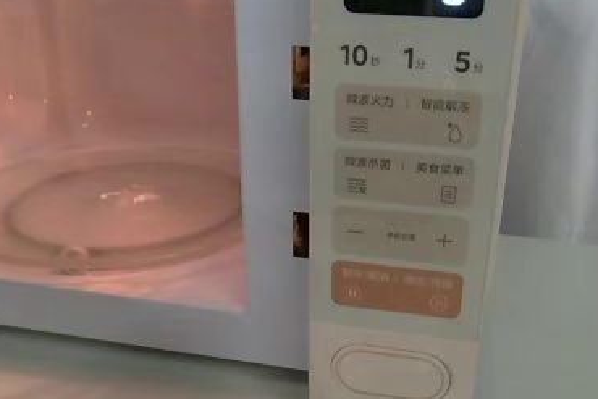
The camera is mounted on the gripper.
Query: From where this photo was taken, how far away is the orange key seen at (x=395, y=286) (centimetres)? Roughly is fine. Leave out the unit.
Result: 29
Query: how big is the orange key seen at (x=395, y=286) lengthwise
(Unit: centimetres) Roughly is fine. Leave out the unit.
Result: 6
Query: Need the button seen at (x=391, y=373)'s length. (Unit: centimetres) Roughly is fine. Leave out the unit.
Result: 6
